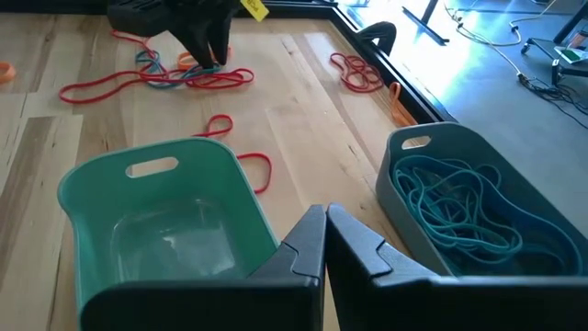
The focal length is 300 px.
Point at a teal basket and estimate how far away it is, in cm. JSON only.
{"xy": [170, 224], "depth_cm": 22.3}
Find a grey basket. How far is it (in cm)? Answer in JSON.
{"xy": [456, 142], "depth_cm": 27.9}
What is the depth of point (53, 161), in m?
0.247
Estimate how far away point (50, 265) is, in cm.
19.5
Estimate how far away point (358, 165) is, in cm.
30.3
